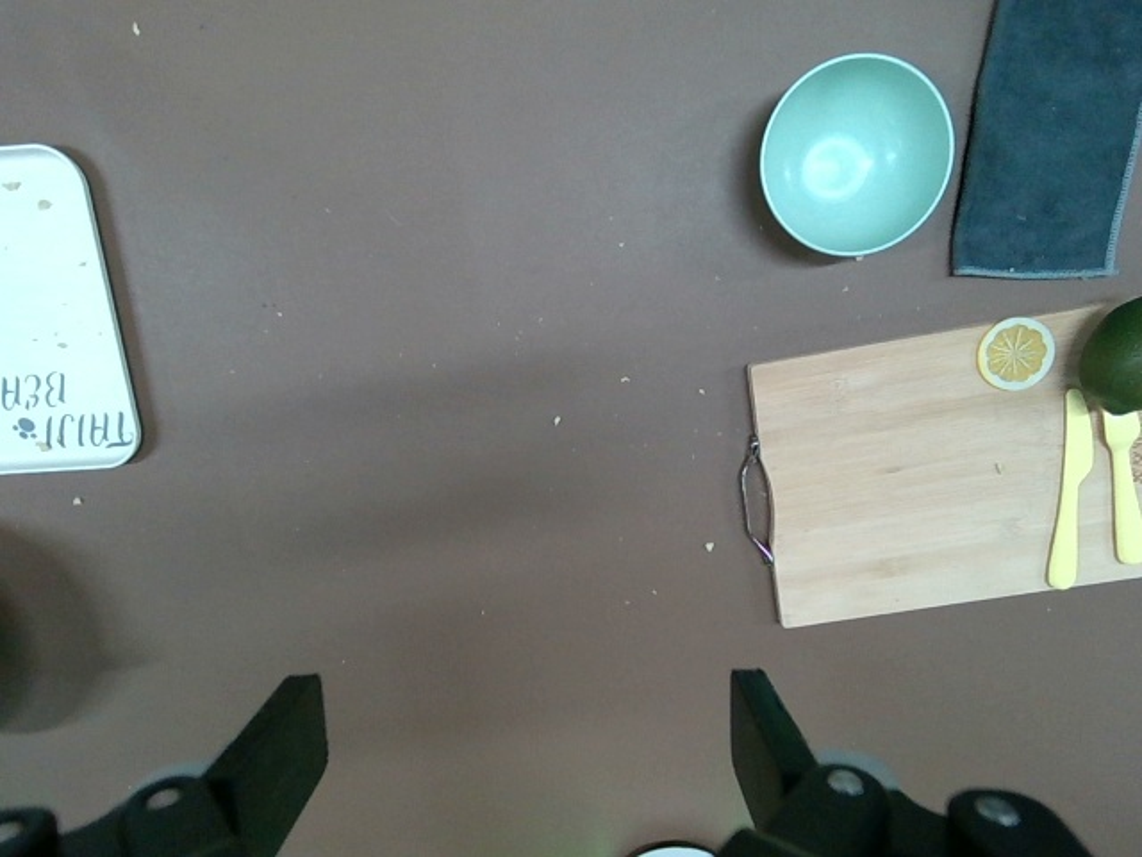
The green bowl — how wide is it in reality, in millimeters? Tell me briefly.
roughly 132 millimetres
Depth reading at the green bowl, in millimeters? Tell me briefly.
The depth is 513 millimetres.
